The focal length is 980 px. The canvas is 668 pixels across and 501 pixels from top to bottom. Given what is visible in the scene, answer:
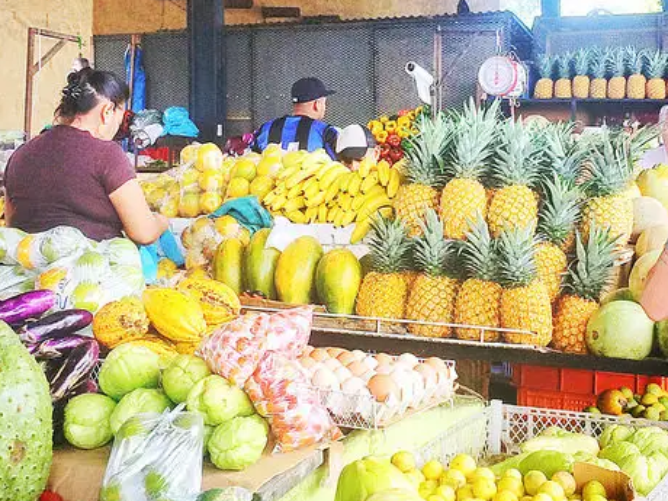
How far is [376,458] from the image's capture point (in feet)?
7.23

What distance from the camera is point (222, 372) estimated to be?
230 cm

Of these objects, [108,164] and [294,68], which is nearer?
[108,164]

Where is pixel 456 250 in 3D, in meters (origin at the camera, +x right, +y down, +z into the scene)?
(0.45, 0.00, 3.62)

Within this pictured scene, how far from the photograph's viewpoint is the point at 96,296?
2885 mm

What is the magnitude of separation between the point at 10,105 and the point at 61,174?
7.82 meters

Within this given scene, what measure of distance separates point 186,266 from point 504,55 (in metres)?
6.70

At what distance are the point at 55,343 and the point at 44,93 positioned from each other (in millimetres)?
9340

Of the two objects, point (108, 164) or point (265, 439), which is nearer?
point (265, 439)

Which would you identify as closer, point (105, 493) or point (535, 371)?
point (105, 493)

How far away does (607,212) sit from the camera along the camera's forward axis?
141 inches

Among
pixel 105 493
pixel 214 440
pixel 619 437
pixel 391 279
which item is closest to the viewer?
pixel 105 493

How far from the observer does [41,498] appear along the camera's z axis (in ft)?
6.93

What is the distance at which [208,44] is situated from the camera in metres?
10.1

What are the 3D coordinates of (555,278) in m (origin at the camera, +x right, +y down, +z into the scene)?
(0.80, 0.10, 3.56)

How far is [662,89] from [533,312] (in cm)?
873

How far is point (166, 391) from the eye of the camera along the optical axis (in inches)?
92.2

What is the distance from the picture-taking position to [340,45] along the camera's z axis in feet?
36.1

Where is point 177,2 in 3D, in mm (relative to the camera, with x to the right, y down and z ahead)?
(-1924, -3060, 12024)

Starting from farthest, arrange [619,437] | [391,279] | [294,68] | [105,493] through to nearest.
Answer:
[294,68], [391,279], [619,437], [105,493]

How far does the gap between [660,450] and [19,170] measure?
2.84 m

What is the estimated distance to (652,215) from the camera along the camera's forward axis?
3.78 metres

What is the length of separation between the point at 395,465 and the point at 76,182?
2.35m
